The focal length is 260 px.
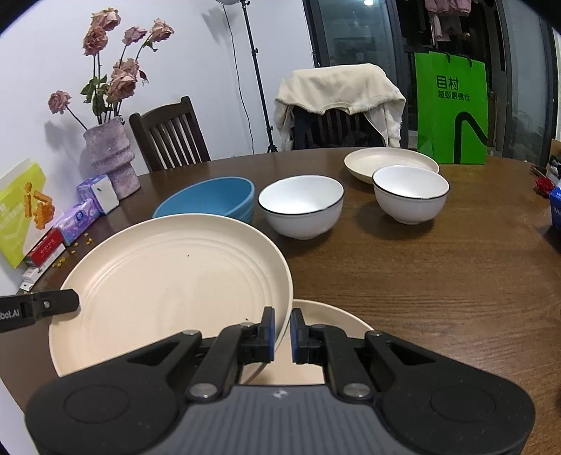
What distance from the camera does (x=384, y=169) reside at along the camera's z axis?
0.369 meters

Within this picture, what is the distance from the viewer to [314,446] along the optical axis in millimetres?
39

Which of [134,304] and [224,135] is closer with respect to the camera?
[134,304]

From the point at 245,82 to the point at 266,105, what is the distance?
22.4 cm

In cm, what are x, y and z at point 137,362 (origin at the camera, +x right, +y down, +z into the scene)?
(-4.4, 3.4, 6.6)

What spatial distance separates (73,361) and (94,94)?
2.224ft

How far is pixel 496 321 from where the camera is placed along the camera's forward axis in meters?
0.196

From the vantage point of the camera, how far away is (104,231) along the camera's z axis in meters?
0.521

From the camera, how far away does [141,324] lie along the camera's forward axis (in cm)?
17.6

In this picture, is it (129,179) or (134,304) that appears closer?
(134,304)

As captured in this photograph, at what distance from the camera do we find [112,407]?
0.041 meters

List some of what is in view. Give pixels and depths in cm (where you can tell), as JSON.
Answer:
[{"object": "green paper bag", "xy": [451, 105], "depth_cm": 43.0}, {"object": "large cream plate", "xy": [168, 291], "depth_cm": 19.9}, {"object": "smaller cream plate", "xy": [382, 163]}, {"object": "blue bowl", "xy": [214, 200], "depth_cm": 40.8}]

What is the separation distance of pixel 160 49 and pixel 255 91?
0.782m

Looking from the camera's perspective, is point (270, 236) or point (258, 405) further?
point (270, 236)

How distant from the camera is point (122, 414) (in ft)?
0.132

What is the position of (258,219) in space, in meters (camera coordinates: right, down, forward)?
(-0.037, -0.055, 0.424)

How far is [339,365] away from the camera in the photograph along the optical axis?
0.223ft

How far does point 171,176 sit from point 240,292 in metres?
0.679
